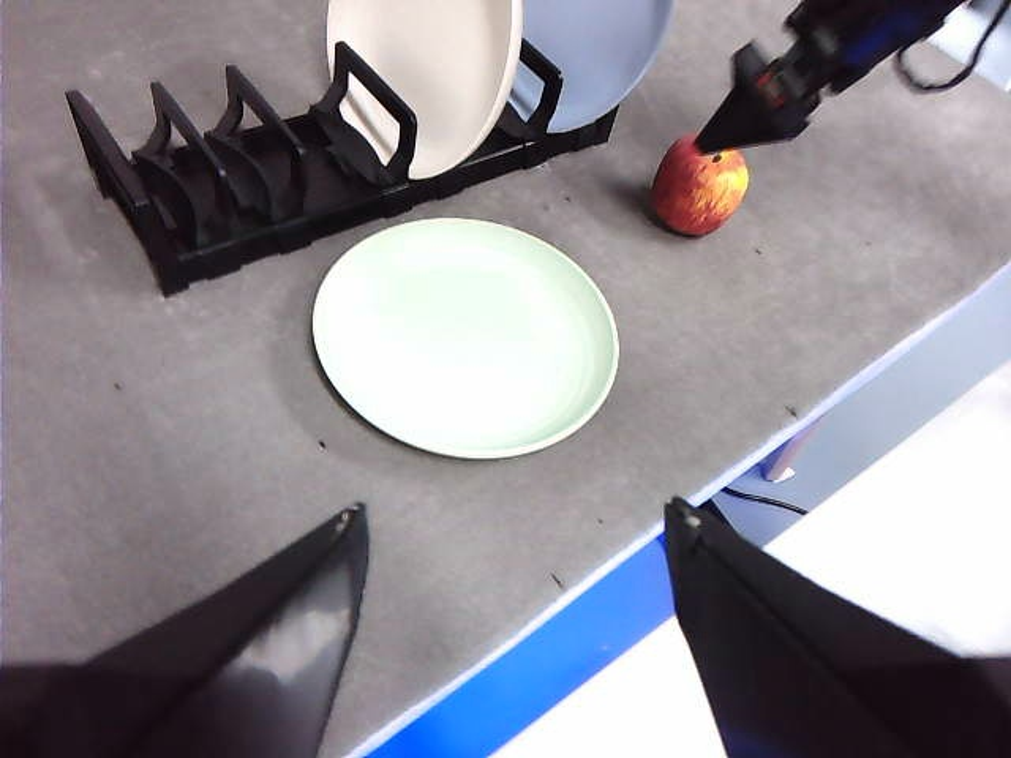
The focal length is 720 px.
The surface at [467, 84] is 9.1 cm above the table.
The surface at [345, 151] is 1.7 cm above the table.
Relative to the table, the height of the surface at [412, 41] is 8.3 cm.
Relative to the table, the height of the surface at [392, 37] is 7.7 cm.
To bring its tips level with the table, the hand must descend 26.6 cm.
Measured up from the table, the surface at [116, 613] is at 0.0 cm.
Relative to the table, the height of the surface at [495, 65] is 11.8 cm.
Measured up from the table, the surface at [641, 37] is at 10.0 cm.
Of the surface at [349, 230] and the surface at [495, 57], the surface at [495, 57] is higher.
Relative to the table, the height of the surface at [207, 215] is 2.3 cm.
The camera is 38.8 cm above the table.
